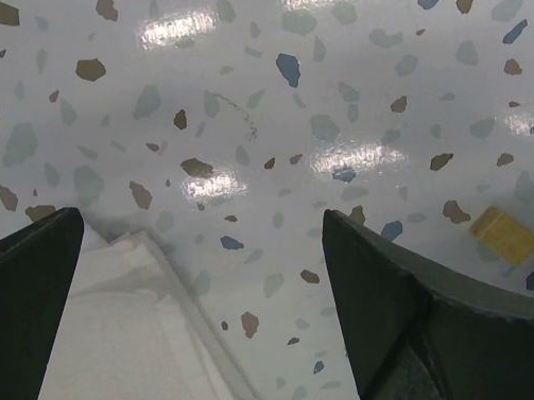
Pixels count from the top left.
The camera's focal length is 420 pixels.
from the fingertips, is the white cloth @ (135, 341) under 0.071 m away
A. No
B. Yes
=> A. No
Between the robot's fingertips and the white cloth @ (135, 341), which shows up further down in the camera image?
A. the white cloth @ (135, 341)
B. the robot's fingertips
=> A. the white cloth @ (135, 341)
